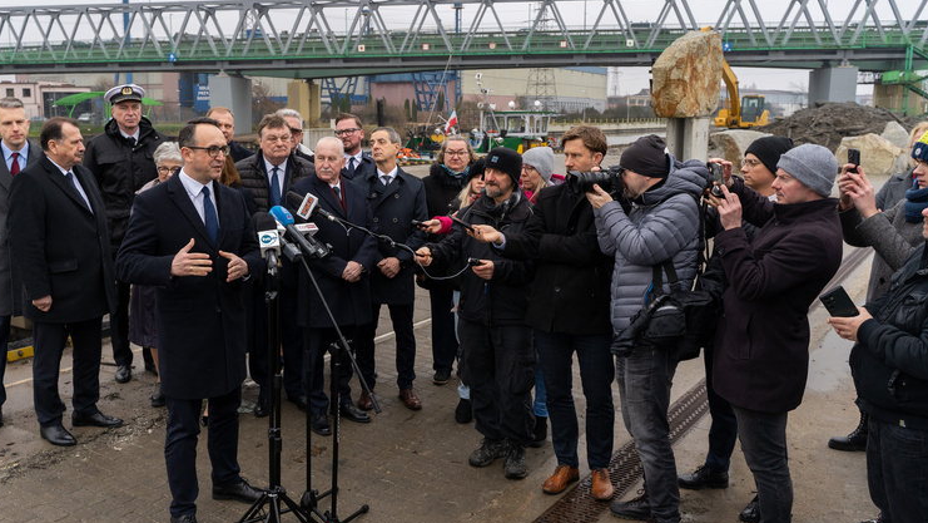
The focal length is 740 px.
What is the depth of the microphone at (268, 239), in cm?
324.8
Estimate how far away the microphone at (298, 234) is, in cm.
331.4
